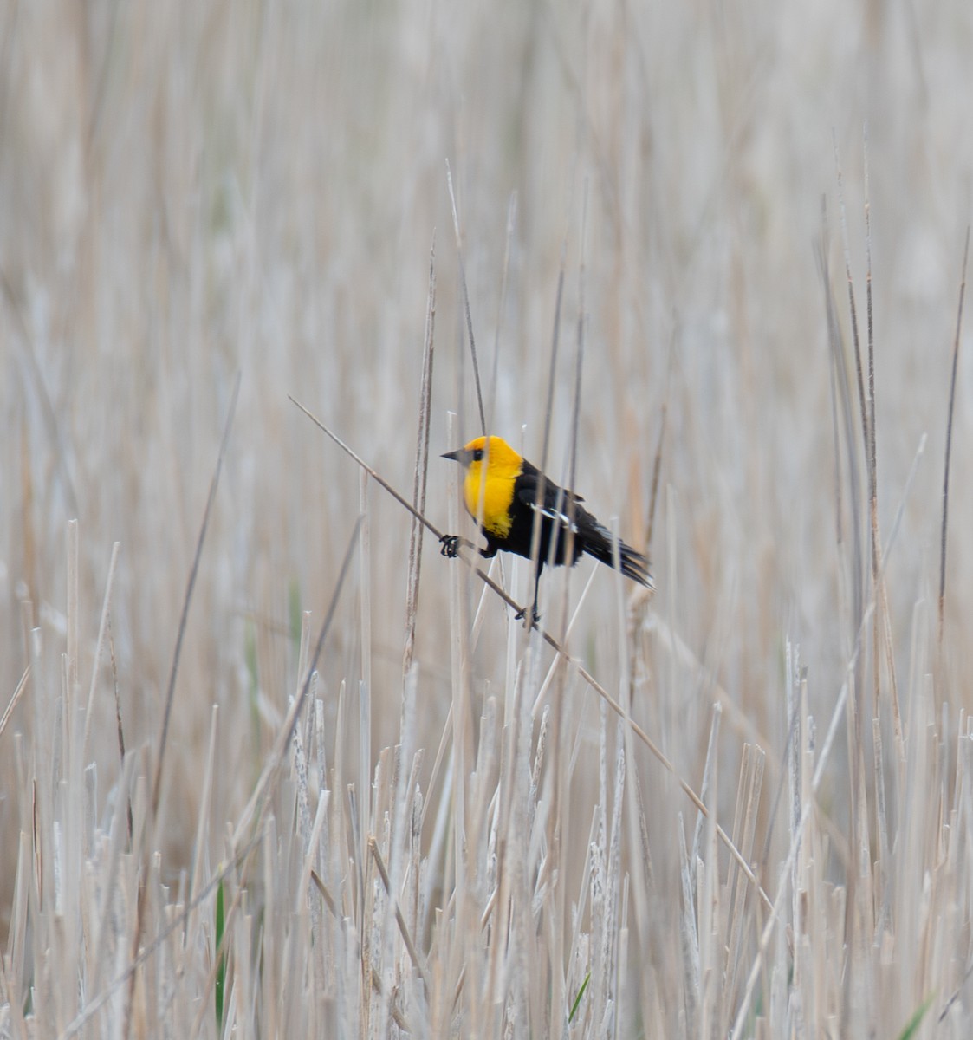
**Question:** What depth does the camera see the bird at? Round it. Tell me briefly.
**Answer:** Roughly 1.5 m.

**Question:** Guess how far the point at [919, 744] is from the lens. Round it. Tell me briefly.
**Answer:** 1.4 m, roughly.

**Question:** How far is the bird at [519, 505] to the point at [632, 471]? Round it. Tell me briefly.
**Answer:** Straight line: 0.5 m.

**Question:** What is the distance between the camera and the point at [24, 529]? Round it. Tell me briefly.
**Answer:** Estimated at 2.0 m.

